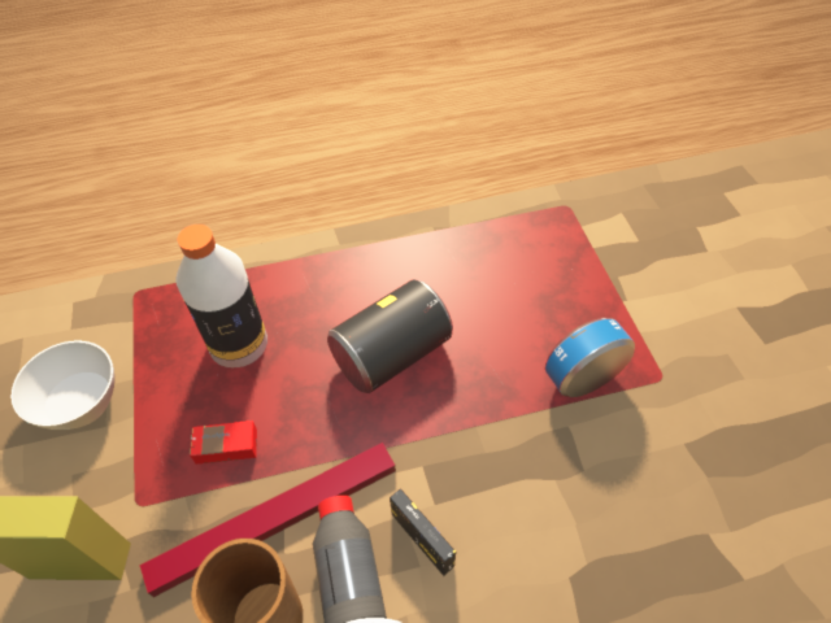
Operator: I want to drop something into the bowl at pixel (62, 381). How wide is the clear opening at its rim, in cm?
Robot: 9.1
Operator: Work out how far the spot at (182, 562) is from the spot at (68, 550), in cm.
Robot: 9.5
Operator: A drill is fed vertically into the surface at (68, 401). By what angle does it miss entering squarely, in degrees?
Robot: 0
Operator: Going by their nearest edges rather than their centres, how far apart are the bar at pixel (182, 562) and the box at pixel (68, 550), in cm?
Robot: 1.8
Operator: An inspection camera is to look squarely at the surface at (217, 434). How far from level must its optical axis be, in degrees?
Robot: 90
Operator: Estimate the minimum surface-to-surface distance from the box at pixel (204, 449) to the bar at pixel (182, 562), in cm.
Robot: 5.1
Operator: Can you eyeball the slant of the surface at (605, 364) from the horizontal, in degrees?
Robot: 90
